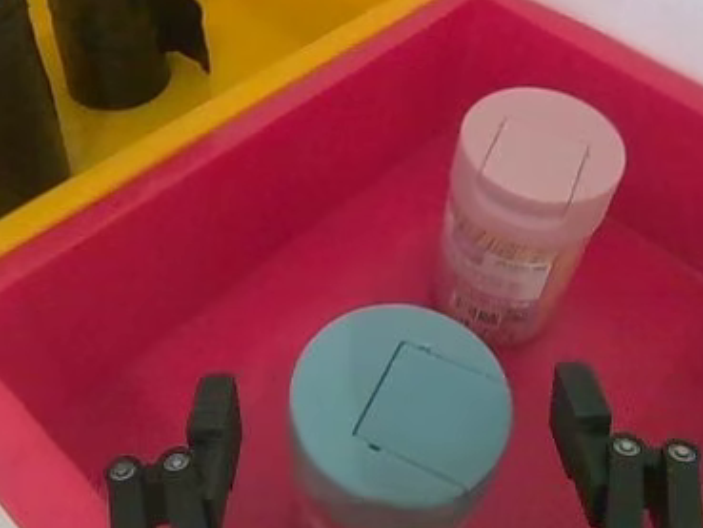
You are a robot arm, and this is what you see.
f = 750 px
<question>Estimate the distance that separates the surface at (349, 475) and the surface at (429, 25). Report lengths in mm.</question>
<answer>183 mm.</answer>
<question>Guess how far the surface at (160, 241) is from the lens. Report lengths in mm.</question>
<answer>230 mm.</answer>
<question>How much further away from here is the surface at (429, 25) than the surface at (239, 521) (mm)?</question>
<answer>47 mm.</answer>
<question>How far does the camera sit from the surface at (631, 399) (mm)?</question>
<answer>257 mm.</answer>
<question>How far away does the surface at (126, 233) sit from the point where this was shot (mm)?</question>
<answer>216 mm.</answer>
